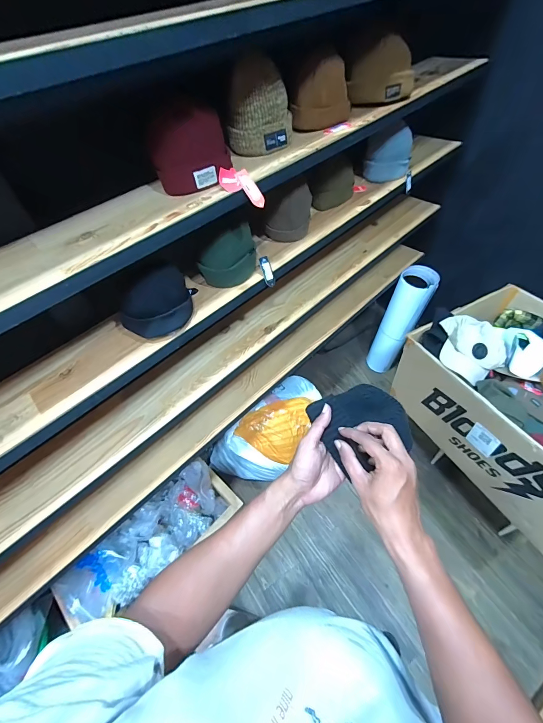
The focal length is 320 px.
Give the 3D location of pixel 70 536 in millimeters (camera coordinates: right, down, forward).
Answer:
(-562, 489, 904)

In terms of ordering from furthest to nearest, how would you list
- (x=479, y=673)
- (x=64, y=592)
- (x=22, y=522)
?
(x=64, y=592)
(x=22, y=522)
(x=479, y=673)

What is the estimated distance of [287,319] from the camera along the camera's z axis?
1.011 m

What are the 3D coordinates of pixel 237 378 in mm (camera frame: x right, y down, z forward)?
(-121, 63, 1160)

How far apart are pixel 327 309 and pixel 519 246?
32.60 inches

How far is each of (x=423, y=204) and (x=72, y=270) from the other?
136.9 cm

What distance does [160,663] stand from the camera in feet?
1.111

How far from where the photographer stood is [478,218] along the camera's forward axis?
1.386 metres

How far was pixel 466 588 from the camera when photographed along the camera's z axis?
1.228 m

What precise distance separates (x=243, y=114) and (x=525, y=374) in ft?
3.235

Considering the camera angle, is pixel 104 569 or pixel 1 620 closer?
pixel 1 620

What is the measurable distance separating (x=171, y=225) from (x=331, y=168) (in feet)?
1.859

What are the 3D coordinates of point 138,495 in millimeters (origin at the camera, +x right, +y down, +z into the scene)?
(-393, 396, 956)

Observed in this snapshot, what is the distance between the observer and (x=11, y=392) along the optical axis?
0.645 m

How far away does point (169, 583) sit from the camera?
39.9cm

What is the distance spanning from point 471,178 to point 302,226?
3.186 feet

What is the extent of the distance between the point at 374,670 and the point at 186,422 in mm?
824

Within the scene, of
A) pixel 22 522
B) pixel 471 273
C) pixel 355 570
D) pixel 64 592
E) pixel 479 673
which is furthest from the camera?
pixel 471 273

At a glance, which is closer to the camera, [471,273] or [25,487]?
[25,487]

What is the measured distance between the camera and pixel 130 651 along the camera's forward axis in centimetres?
32.0

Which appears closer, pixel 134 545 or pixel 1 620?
pixel 1 620

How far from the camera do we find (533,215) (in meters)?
1.250

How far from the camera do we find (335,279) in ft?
3.580
